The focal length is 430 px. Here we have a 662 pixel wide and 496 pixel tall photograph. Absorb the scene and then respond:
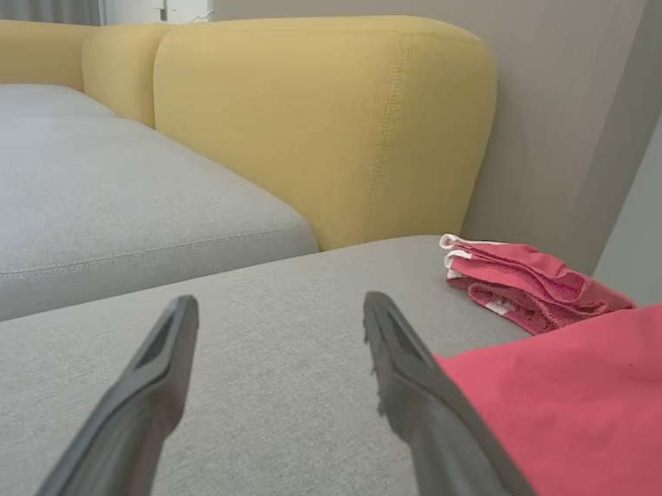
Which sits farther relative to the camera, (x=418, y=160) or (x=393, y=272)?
(x=418, y=160)

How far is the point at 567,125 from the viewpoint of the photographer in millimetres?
796

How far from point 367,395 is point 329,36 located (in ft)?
2.295

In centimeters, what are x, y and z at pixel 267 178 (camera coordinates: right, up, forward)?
(-14.3, 15.4, 95.2)

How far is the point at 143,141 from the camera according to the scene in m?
1.075

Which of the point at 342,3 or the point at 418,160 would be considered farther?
the point at 342,3

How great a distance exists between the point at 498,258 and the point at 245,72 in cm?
77.0

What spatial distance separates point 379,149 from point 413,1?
1.595 feet

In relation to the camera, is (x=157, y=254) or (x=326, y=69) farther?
(x=326, y=69)

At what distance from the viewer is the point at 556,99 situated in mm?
803

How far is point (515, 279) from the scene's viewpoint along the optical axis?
42.5cm

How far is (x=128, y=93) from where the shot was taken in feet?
5.304

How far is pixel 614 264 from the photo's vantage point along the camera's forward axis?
89.4 centimetres

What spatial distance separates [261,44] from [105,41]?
1325 mm

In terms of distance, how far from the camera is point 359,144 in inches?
28.98

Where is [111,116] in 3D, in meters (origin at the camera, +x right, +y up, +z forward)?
(-0.810, 0.490, 1.514)

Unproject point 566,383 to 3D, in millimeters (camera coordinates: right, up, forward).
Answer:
(148, -86, 282)

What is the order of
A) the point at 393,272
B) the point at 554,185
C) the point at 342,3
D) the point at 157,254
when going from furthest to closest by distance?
the point at 342,3 > the point at 554,185 > the point at 157,254 > the point at 393,272

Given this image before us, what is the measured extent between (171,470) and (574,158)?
0.815 meters

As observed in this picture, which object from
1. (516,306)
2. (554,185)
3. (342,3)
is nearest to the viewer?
(516,306)

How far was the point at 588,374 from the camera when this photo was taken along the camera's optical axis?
28.3 centimetres

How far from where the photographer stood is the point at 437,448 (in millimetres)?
69

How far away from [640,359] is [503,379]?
87mm
